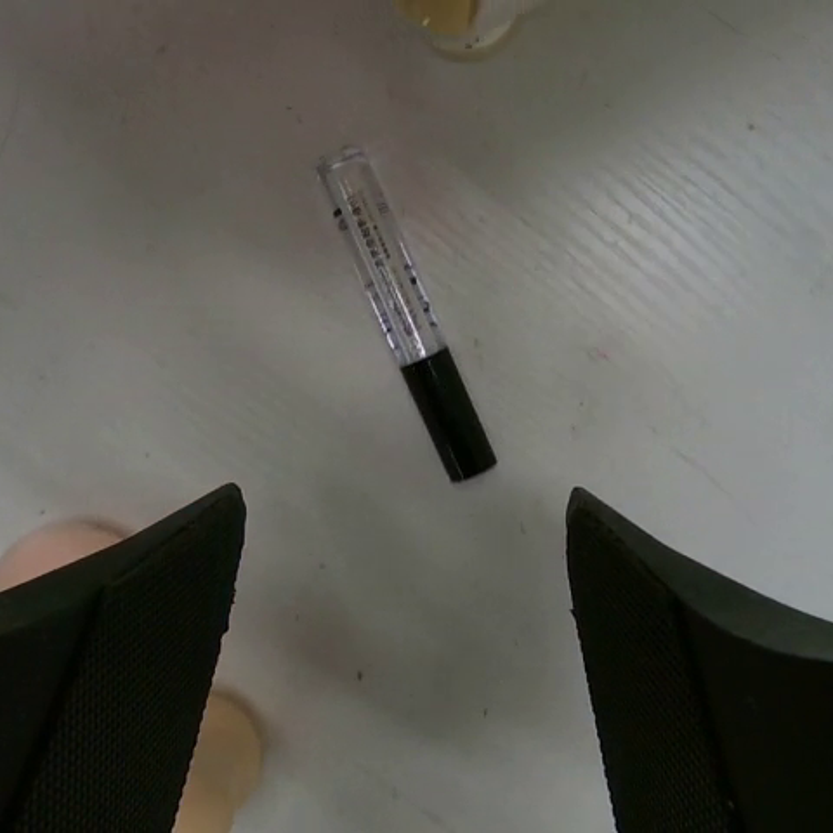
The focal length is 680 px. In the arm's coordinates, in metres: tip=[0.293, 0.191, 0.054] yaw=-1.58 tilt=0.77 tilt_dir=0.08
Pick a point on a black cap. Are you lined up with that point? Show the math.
Black cap: at (436, 386)
Spot straight below the gripper: (421, 467)
Gap right in the image ≈ 0.005 m
Gap up in the image ≈ 0.024 m
Image right, in the arm's axes = (cos(yaw), sin(yaw)) = (cos(-1.58), sin(-1.58)) = (-0.009, -1.000)
Image up, in the arm's axes = (-sin(yaw), cos(yaw)) = (1.000, -0.009)
Move = gap right × image right + gap up × image up = 0.005 × (-0.009, -1.000) + 0.024 × (1.000, -0.009) = (0.024, -0.005) m
New position = tip + move = (0.293, 0.191) + (0.024, -0.005) = (0.317, 0.186) m
Length of the move = √(0.024² + (-0.005)²) = 0.025 m
Lined up (within 0.02 m)? 0.025 ≥ 0.02, so no
